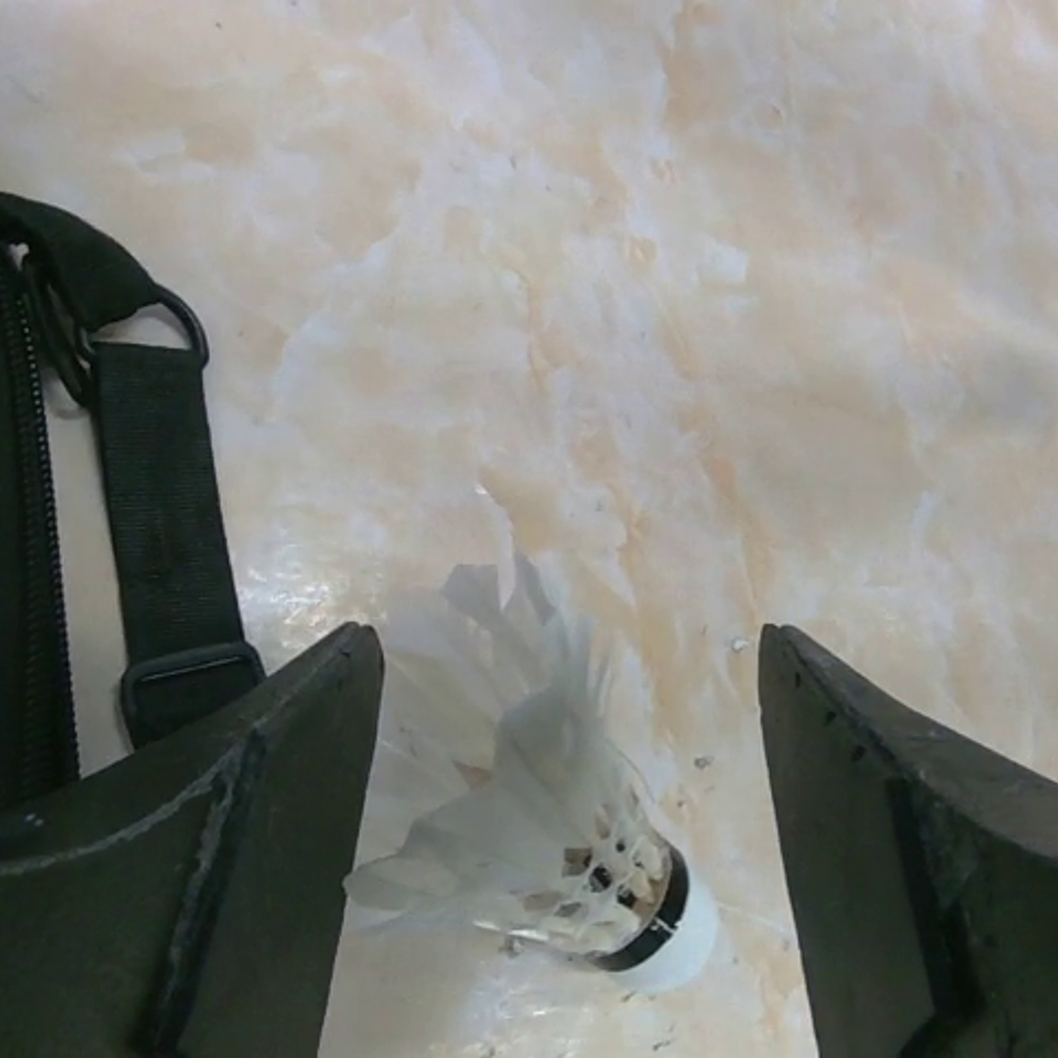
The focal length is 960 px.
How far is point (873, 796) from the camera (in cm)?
9.4
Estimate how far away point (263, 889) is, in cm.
9.4
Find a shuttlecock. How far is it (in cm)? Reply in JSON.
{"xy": [534, 858], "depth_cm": 16.6}
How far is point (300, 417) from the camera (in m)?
0.194
